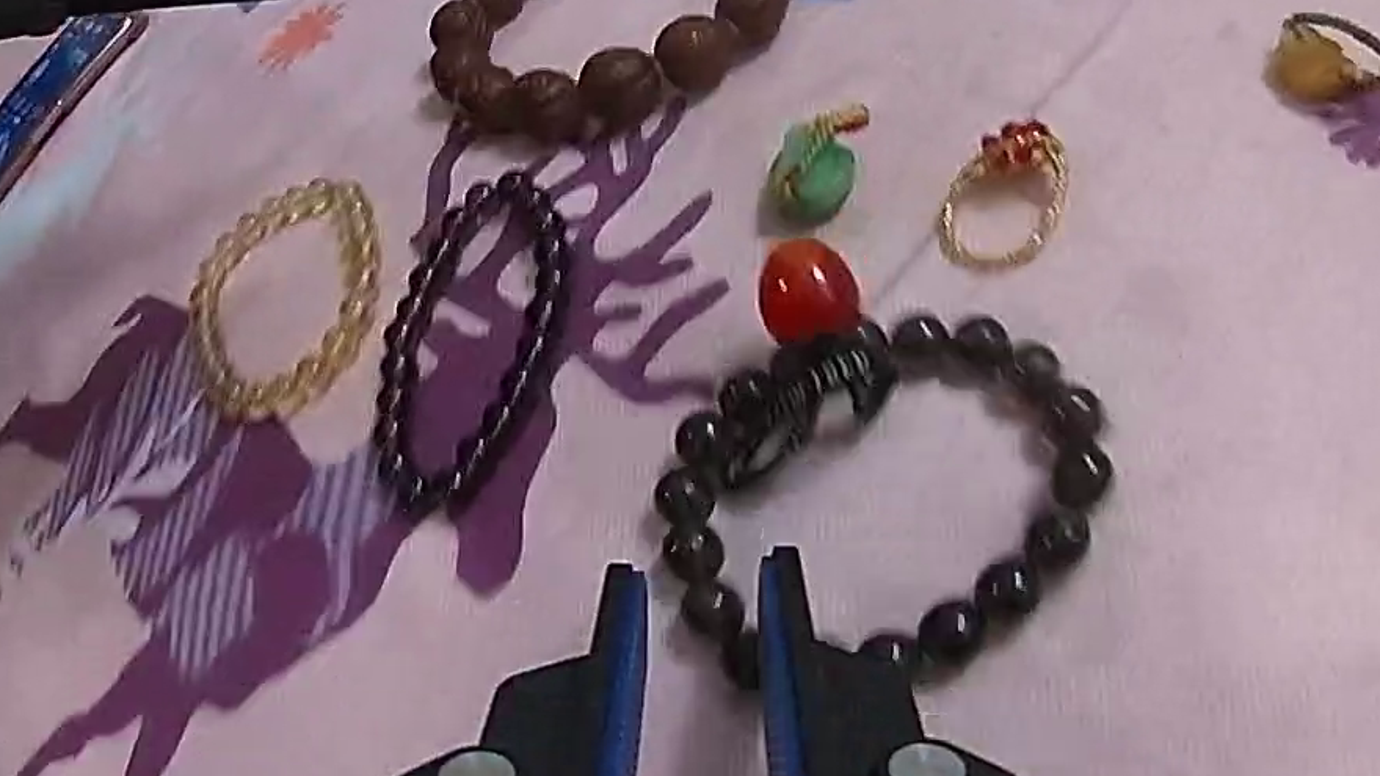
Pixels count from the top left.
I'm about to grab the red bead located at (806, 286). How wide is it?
1.4 cm.
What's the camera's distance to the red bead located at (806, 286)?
14.0 cm.
